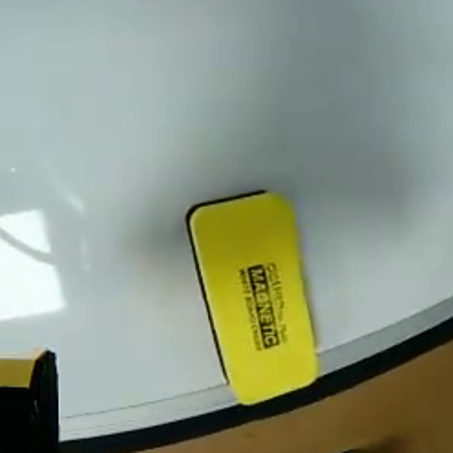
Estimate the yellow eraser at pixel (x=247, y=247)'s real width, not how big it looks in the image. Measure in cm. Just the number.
4.9

